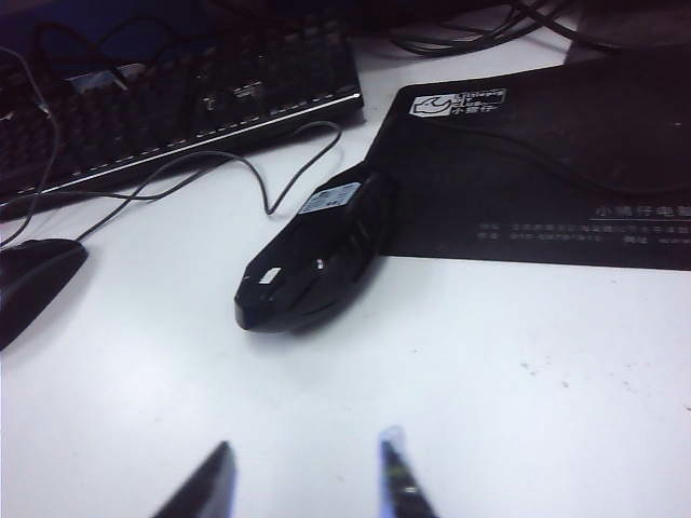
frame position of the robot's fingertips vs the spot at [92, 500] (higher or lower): Higher.
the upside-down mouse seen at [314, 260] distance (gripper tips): 140mm.
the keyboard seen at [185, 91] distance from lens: 446mm.
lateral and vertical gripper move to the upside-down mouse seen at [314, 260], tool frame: Left 11mm, down 40mm.
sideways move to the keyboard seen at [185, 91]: Left 150mm.
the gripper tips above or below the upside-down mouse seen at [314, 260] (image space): Below.
